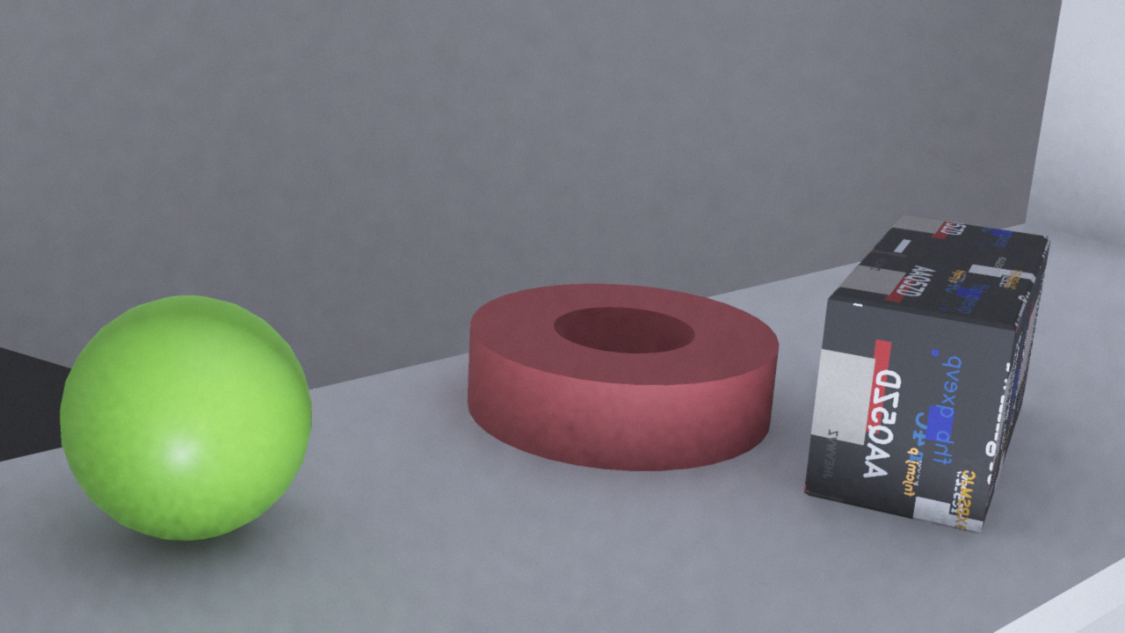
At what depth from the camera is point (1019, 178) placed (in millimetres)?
2548

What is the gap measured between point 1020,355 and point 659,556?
0.302ft

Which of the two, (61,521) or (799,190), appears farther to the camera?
(799,190)

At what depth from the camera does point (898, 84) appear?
261.2 cm

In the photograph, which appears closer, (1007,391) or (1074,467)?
(1007,391)

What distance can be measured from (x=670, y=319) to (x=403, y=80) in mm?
2917

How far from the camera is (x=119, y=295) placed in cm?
379.8

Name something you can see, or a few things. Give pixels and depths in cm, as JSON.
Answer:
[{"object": "box", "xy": [925, 371], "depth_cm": 25.8}]

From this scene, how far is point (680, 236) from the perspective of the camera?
9.567ft

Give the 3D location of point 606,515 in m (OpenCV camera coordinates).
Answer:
(0.008, 0.038, 0.262)

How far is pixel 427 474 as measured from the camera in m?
0.275

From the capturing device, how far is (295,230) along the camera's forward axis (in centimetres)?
343.0

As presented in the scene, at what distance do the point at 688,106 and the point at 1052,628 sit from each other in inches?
103.92

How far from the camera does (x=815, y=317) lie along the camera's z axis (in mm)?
387

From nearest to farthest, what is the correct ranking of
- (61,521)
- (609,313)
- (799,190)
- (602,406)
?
(61,521) < (602,406) < (609,313) < (799,190)

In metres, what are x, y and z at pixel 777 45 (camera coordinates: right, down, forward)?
(0.425, -0.536, 2.708)

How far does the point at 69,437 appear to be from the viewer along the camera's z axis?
0.748 ft

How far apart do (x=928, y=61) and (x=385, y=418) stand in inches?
96.01
